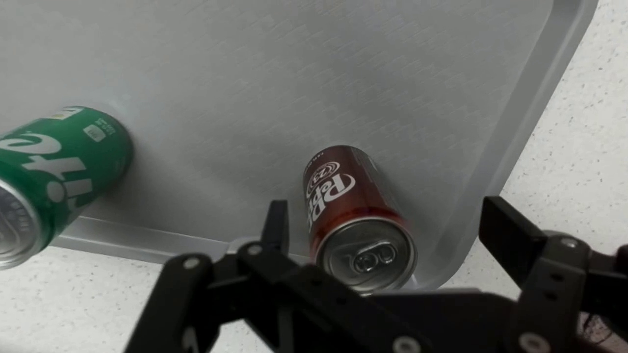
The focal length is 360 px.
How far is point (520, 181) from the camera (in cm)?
30.0
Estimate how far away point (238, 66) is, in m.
0.242
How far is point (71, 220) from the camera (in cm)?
19.3
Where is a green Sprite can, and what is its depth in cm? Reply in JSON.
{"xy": [66, 153], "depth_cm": 19.0}
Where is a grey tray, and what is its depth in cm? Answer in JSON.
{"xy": [241, 82], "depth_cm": 24.6}
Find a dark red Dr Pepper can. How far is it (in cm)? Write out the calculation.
Pixel: (363, 249)
Edge pixels: (308, 223), (400, 214)
Apparent size = √((400 - 308)² + (223 - 214)²) = 92 px
Physical size ≈ 5.0 cm
Distance from the camera = focal length · physical size / apparent size = 360 · 5.0 / 92 = 19.6 cm
